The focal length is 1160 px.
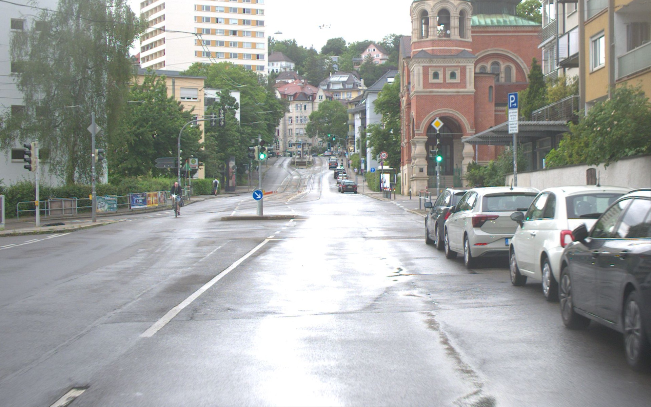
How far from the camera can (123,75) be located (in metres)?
69.8

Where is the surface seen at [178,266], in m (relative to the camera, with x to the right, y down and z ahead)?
(-2.85, 1.31, 22.94)

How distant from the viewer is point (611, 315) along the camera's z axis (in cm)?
1059

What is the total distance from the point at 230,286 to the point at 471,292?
12.6 ft

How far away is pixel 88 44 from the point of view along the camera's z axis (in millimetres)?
67616

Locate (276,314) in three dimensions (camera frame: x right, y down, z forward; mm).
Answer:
(-594, 1444, 14654)

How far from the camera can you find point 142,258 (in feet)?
83.6

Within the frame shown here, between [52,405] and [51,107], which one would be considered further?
[51,107]

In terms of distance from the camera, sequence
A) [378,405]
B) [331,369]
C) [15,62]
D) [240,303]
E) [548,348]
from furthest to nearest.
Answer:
[15,62] → [240,303] → [548,348] → [331,369] → [378,405]

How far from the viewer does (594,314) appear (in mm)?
11078

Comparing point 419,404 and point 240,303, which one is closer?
point 419,404

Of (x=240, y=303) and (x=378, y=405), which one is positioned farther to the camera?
(x=240, y=303)

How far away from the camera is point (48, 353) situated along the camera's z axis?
1131 cm

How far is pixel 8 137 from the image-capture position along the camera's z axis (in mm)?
73512

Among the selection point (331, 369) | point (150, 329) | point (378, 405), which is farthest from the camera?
point (150, 329)

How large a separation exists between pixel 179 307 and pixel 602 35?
33196 millimetres

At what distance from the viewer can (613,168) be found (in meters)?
30.3

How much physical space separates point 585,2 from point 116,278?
117 ft

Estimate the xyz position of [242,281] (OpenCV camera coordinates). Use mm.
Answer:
(-1344, 1355, 19255)

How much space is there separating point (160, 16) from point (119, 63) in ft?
14.0

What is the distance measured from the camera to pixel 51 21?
75371mm

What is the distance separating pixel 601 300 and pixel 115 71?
6142 cm

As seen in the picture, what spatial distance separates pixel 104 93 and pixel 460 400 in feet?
207
